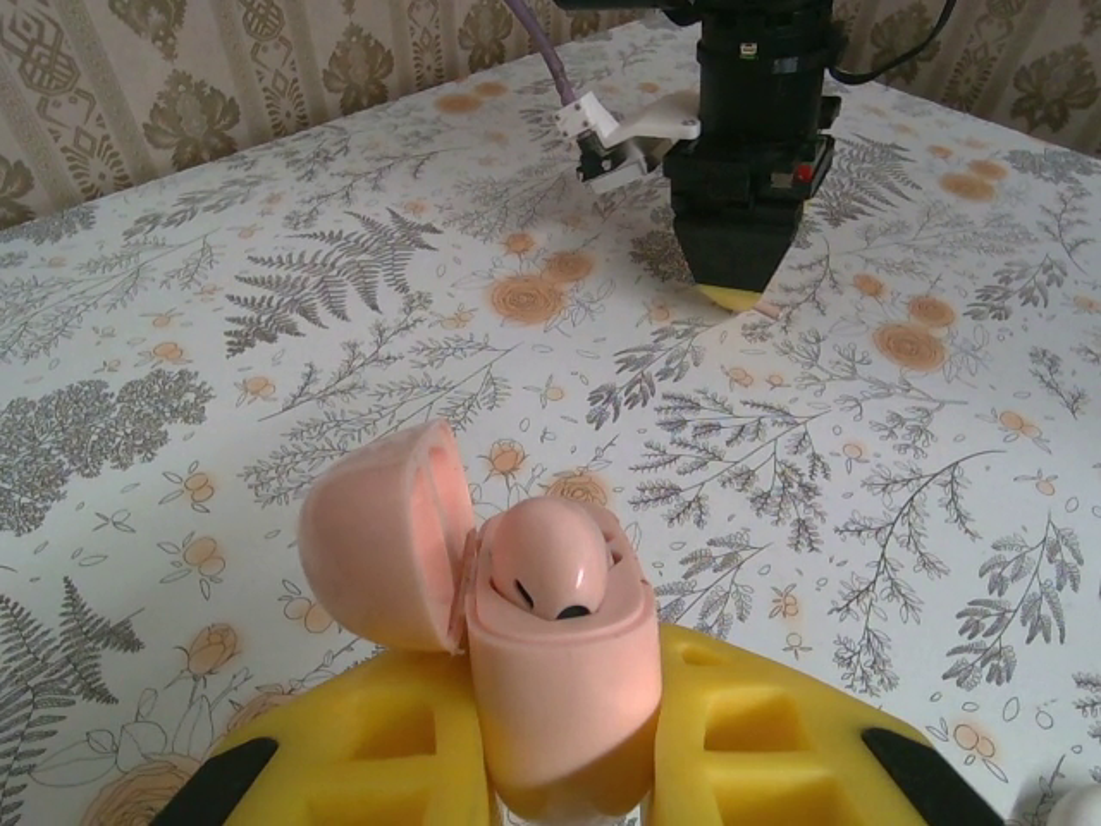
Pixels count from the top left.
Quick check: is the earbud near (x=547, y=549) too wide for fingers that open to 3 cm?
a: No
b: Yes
a
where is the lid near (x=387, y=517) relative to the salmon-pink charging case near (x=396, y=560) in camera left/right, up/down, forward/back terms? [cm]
Left 0.1 cm, up 0.4 cm, forward 0.0 cm
